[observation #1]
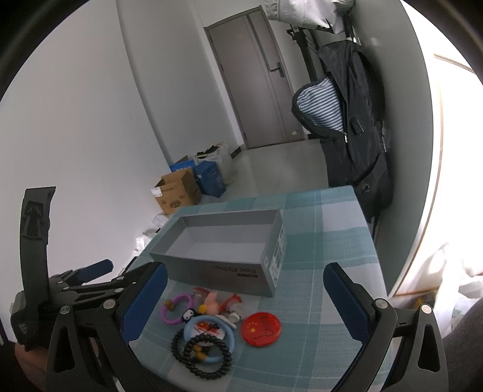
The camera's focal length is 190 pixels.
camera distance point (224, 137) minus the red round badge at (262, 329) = 2.015 m
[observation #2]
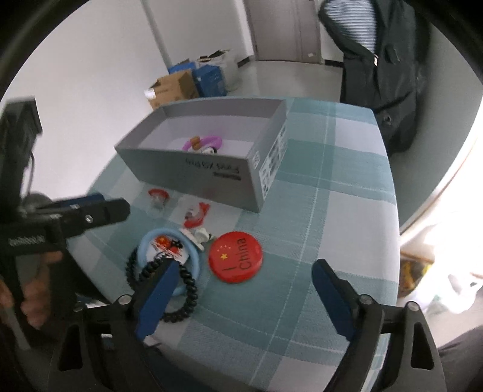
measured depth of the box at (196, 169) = 0.144 m
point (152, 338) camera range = 0.112 m
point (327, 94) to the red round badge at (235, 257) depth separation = 0.958 m
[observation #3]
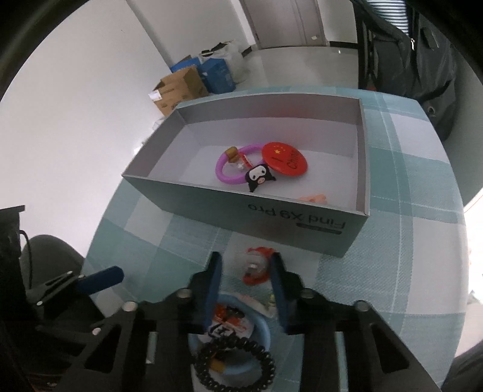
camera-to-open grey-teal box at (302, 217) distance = 0.082 m
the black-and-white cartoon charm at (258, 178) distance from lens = 0.147 m
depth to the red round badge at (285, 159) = 0.149 m
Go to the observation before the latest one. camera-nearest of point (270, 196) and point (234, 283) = point (234, 283)
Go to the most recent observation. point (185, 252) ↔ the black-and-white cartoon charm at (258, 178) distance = 0.087 m
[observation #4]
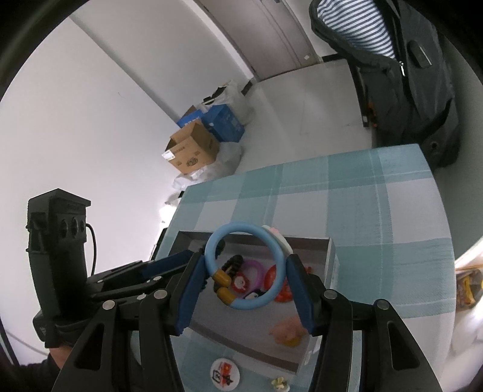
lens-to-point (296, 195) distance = 0.234 m
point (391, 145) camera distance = 0.254 m
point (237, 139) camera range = 1.240 m
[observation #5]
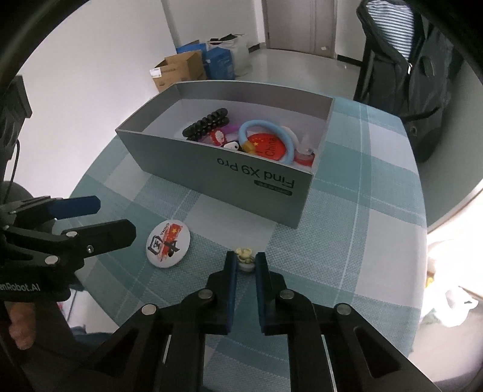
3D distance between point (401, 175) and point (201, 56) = 1.114 m
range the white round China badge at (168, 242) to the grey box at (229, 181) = 0.068 m
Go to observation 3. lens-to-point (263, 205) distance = 0.086 m
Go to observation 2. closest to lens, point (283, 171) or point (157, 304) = point (157, 304)
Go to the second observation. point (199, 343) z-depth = 0.109 m
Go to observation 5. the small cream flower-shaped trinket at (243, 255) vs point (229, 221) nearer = the small cream flower-shaped trinket at (243, 255)
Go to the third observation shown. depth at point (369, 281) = 0.097 m
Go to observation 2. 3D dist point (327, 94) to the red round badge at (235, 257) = 1.445 m
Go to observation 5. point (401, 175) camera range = 0.148 m
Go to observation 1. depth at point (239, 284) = 0.204 m
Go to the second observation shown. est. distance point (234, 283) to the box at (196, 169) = 0.094 m
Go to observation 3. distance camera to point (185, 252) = 0.152 m
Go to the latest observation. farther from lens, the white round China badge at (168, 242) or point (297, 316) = the white round China badge at (168, 242)
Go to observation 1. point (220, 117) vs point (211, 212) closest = point (211, 212)
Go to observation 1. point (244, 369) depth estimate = 0.131 m
